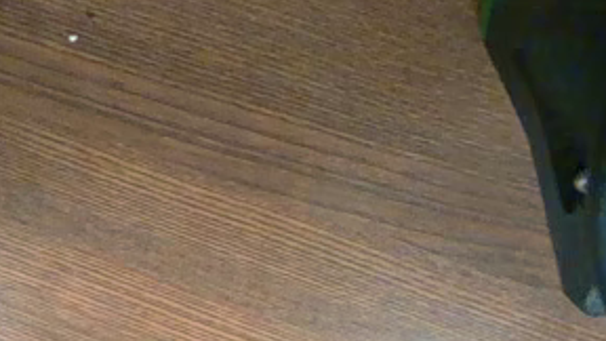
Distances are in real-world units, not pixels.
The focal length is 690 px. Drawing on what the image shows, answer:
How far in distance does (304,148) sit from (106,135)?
8.0 cm

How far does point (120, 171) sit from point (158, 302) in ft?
0.189

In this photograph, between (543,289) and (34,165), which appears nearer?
(34,165)

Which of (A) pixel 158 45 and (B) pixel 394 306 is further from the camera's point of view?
(B) pixel 394 306

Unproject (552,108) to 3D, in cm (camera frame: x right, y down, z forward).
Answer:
(5.4, -1.4, 16.6)

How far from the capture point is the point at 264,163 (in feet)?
0.911

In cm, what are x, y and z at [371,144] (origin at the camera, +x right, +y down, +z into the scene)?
(2.6, -1.0, 28.1)

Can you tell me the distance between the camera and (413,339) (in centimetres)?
29.5

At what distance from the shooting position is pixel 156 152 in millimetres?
273

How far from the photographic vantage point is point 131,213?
0.276 meters

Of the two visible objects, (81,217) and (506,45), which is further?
(81,217)

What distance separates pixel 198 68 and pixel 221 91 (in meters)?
0.013

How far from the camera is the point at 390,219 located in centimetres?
28.6

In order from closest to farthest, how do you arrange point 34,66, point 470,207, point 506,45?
point 506,45 → point 34,66 → point 470,207

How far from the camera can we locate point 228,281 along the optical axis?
0.284 meters

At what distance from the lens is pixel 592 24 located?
0.148 m

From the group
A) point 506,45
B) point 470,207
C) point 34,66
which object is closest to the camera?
point 506,45

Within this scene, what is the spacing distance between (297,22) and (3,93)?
122 millimetres

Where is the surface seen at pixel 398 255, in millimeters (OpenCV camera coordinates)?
(37, 35, 288)

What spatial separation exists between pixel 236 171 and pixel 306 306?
0.064 meters

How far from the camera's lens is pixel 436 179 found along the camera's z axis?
285mm

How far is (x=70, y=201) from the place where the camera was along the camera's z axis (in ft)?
0.894

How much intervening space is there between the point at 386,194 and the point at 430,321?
5.7 centimetres
